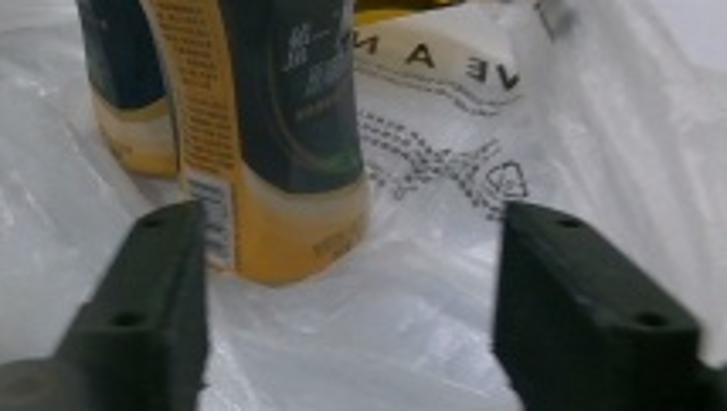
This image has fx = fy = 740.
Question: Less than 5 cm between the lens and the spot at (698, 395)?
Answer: no

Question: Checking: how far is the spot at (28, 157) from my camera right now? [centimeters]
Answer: 24.9 cm

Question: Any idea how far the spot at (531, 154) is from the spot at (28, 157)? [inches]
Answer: 6.9 in

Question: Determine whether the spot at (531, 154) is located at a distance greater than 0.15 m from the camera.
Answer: yes

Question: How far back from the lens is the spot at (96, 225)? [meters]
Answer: 0.235 m

